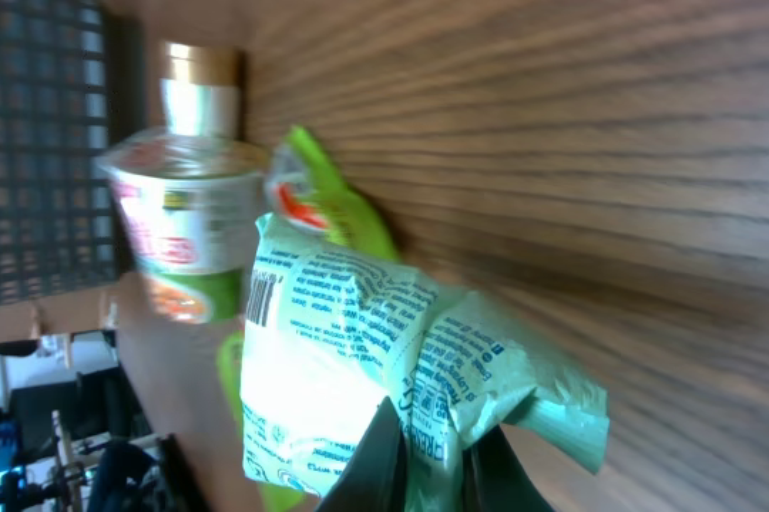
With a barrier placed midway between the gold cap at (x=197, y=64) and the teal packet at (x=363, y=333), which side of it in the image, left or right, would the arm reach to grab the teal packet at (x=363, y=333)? Right
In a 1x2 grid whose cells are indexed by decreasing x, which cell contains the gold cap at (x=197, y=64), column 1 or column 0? Column 1
